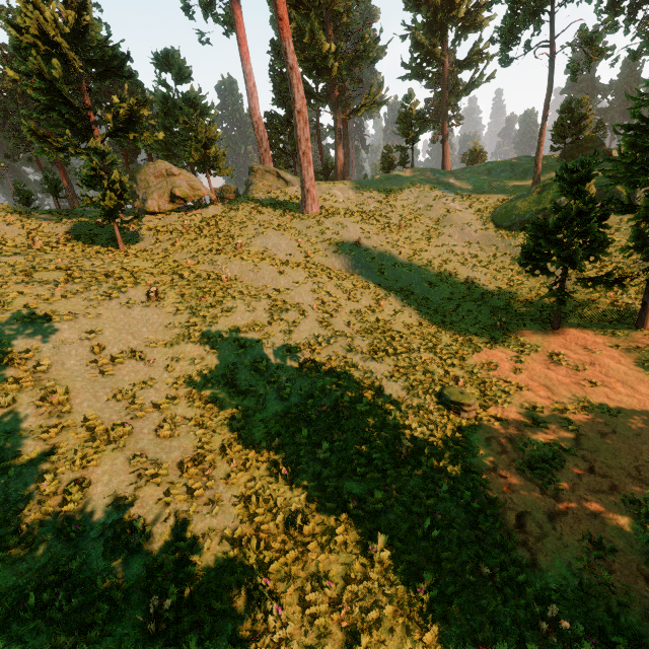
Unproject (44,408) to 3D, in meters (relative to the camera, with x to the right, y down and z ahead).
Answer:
(-8.43, 2.52, 9.76)

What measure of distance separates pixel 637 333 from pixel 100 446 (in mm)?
23530

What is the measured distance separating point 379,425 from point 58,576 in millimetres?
9678

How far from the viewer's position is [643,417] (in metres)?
12.2

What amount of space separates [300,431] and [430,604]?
5.89 m

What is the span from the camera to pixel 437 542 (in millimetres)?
8586

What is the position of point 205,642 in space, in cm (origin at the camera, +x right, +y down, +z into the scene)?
(-227, 607, 619)

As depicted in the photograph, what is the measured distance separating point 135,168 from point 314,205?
216 ft

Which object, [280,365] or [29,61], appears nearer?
[280,365]

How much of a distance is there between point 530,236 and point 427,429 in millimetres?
12121

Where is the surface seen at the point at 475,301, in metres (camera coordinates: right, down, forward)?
(9.75, -1.48, 21.02)

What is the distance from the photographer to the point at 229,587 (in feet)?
23.6

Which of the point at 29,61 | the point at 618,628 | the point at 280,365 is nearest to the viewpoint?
the point at 618,628

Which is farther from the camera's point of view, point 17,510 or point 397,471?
point 397,471

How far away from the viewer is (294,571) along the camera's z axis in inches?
306

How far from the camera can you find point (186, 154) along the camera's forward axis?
112 ft

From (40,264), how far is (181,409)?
38.5ft

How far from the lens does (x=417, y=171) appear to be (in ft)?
134

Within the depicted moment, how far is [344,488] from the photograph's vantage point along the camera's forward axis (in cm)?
943

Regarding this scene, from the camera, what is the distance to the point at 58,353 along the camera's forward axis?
38.4 feet

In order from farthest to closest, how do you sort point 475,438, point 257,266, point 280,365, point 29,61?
1. point 29,61
2. point 257,266
3. point 280,365
4. point 475,438

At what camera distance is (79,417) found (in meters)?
9.92
